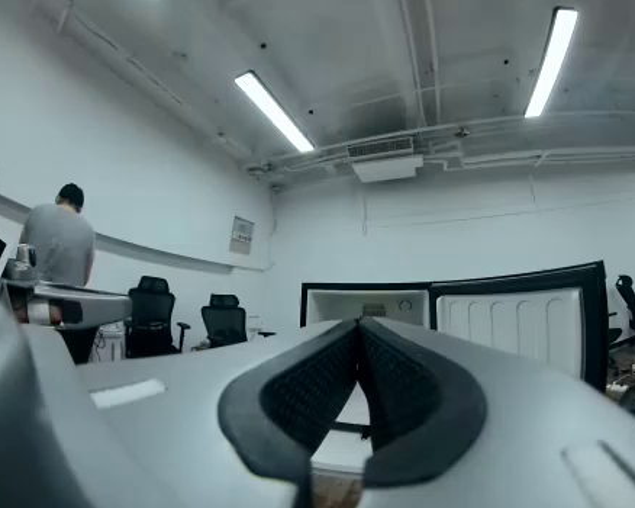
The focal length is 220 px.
- Distance of the open door from the lens, in feet?
- 1.0 ft
